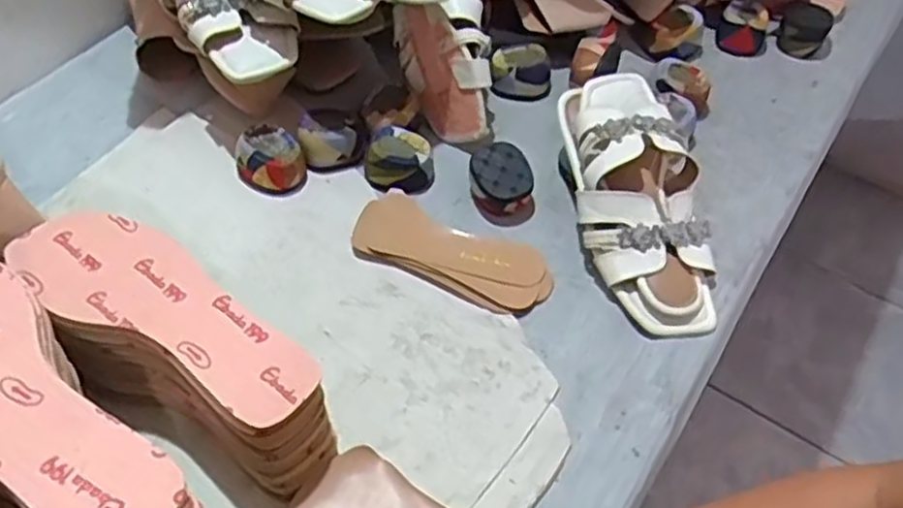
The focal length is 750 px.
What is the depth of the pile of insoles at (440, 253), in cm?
63.2
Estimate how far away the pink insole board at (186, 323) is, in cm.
49.7
